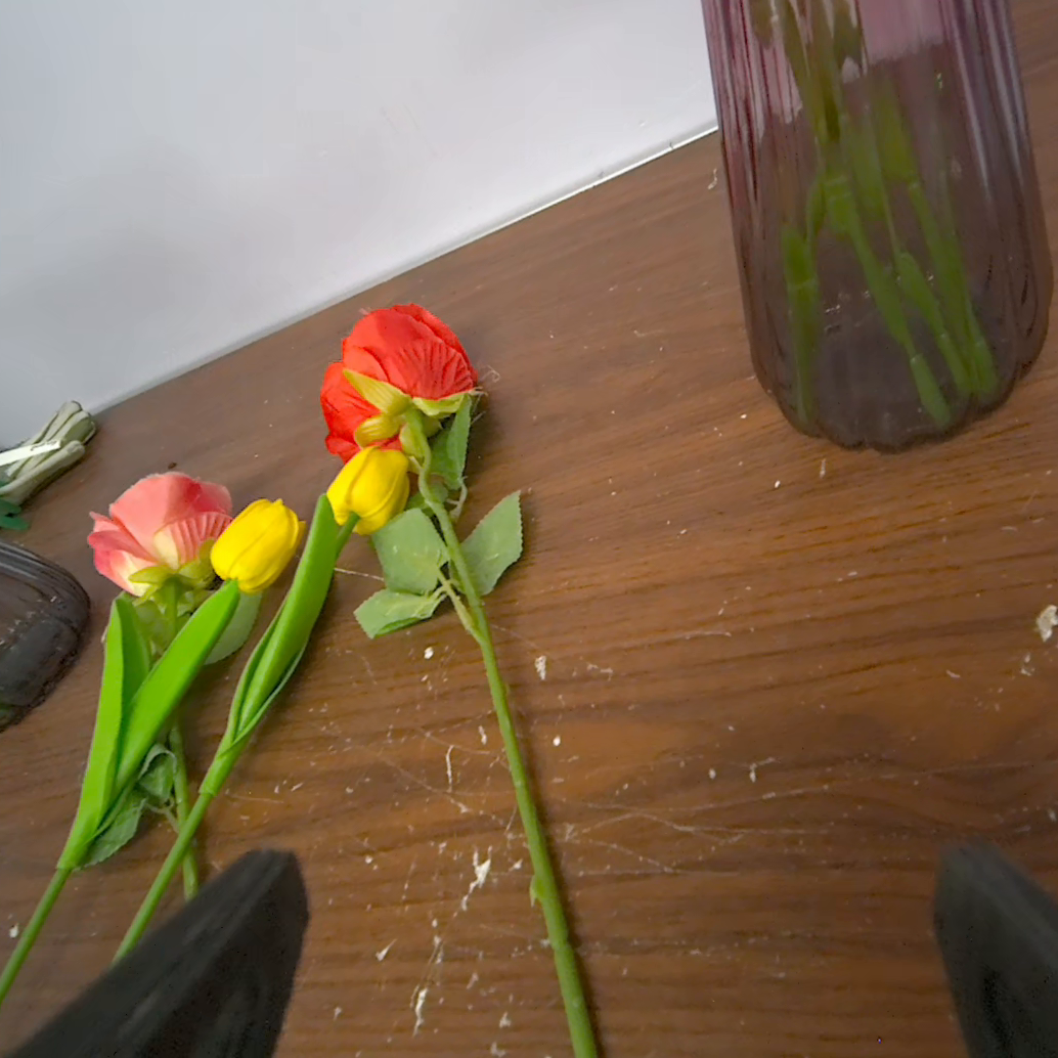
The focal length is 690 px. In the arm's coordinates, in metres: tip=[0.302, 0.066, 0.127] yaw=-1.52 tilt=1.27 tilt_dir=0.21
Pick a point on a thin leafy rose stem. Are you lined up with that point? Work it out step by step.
Thin leafy rose stem: at (466, 594)
Going straight down, the gripper lands at: (792, 1032)
Gap right in the picture: about -0.107 m
Gap up in the picture: about 0.148 m
Picture right, in the arm's axes = (cos(yaw), sin(yaw)) = (cos(-1.52), sin(-1.52)) = (0.051, -0.999)
Picture up, in the arm's axes = (-sin(yaw), cos(yaw)) = (0.999, 0.051)
Move = gap right * picture right + gap up * picture up = -0.107 * (0.051, -0.999) + 0.148 * (0.999, 0.051) = (0.142, 0.114) m
Goal = tip + move = (0.302, 0.066) + (0.142, 0.114) = (0.444, 0.180) m
Length of the move = sqrt(0.142^2 + 0.114^2) = 0.182 m
Lined up (within 0.02 m)? 0.182 >= 0.02, so no
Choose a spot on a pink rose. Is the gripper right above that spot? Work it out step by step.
Pink rose: at (165, 518)
Going straight down, the gripper lands at: (792, 1032)
Gap right in the picture: about -0.285 m
Gap up in the picture: about 0.223 m
Picture right, in the arm's axes = (cos(yaw), sin(yaw)) = (cos(-1.52), sin(-1.52)) = (0.051, -0.999)
Picture up, in the arm's axes = (-sin(yaw), cos(yaw)) = (0.999, 0.051)
Move = gap right * picture right + gap up * picture up = -0.285 * (0.051, -0.999) + 0.223 * (0.999, 0.051) = (0.208, 0.296) m
Goal = tip + move = (0.302, 0.066) + (0.208, 0.296) = (0.510, 0.362) m
Length of the move = sqrt(0.208^2 + 0.296^2) = 0.362 m
Lined up (within 0.02 m)? 0.362 >= 0.02, so no
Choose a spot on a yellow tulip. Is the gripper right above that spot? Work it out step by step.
Yellow tulip: at (254, 553)
Going straight down, the gripper lands at: (792, 1032)
Gap right in the picture: about -0.217 m
Gap up in the picture: about 0.186 m
Picture right, in the arm's axes = (cos(yaw), sin(yaw)) = (cos(-1.52), sin(-1.52)) = (0.051, -0.999)
Picture up, in the arm's axes = (-sin(yaw), cos(yaw)) = (0.999, 0.051)
Move = gap right * picture right + gap up * picture up = -0.217 * (0.051, -0.999) + 0.186 * (0.999, 0.051) = (0.175, 0.226) m
Goal = tip + move = (0.302, 0.066) + (0.175, 0.226) = (0.477, 0.292) m
Length of the move = sqrt(0.175^2 + 0.226^2) = 0.286 m
Lined up (within 0.02 m)? 0.286 >= 0.02, so no
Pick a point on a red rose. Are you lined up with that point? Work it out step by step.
Red rose: at (404, 356)
Going straight down, the gripper lands at: (792, 1032)
Gap right in the picture: about -0.133 m
Gap up in the picture: about 0.270 m
Picture right, in the arm's axes = (cos(yaw), sin(yaw)) = (cos(-1.52), sin(-1.52)) = (0.051, -0.999)
Picture up, in the arm's axes = (-sin(yaw), cos(yaw)) = (0.999, 0.051)
Move = gap right * picture right + gap up * picture up = -0.133 * (0.051, -0.999) + 0.270 * (0.999, 0.051) = (0.263, 0.147) m
Goal = tip + move = (0.302, 0.066) + (0.263, 0.147) = (0.565, 0.213) m
Length of the move = sqrt(0.263^2 + 0.147^2) = 0.301 m
Lined up (within 0.02 m)? 0.301 >= 0.02, so no
